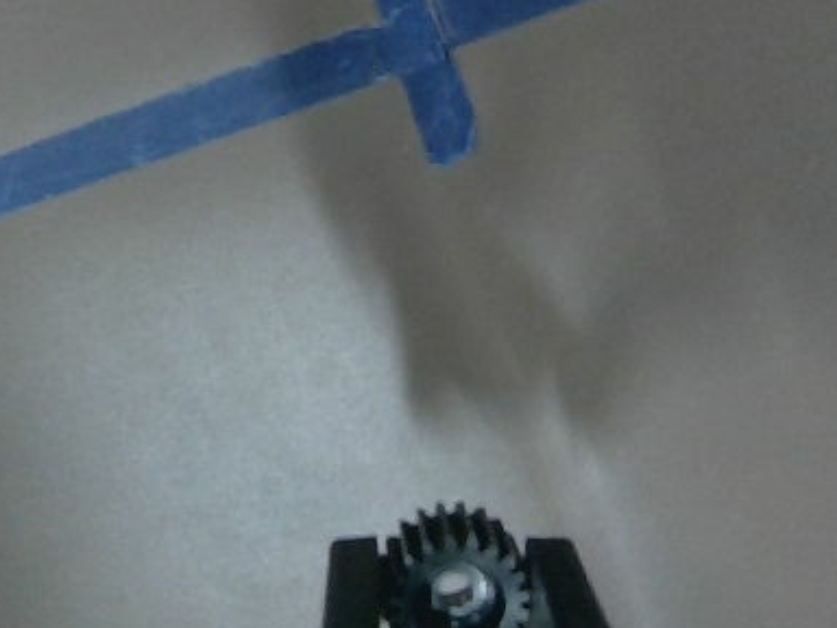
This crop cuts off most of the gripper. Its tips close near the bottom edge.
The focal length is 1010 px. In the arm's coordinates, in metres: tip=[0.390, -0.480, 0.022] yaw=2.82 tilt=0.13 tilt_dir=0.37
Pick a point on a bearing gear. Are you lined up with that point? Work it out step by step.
Bearing gear: at (454, 600)
Where the gripper would land: (451, 602)
Gap right in the image ≈ 0.001 m
Gap up in the image ≈ 0.003 m
Image right, in the arm's axes = (cos(yaw), sin(yaw)) = (cos(2.82), sin(2.82)) = (-0.949, 0.316)
Image up, in the arm's axes = (-sin(yaw), cos(yaw)) = (-0.316, -0.949)
Move = gap right * image right + gap up * image up = 0.001 * (-0.949, 0.316) + 0.003 * (-0.316, -0.949) = (-0.002, -0.003) m
New position = tip + move = (0.390, -0.480) + (-0.002, -0.003) = (0.388, -0.483) m
Distance to move = sqrt((-0.002)^2 + (-0.003)^2) = 0.004 m
Lined up (within 0.02 m)? 0.004 < 0.02, so yes
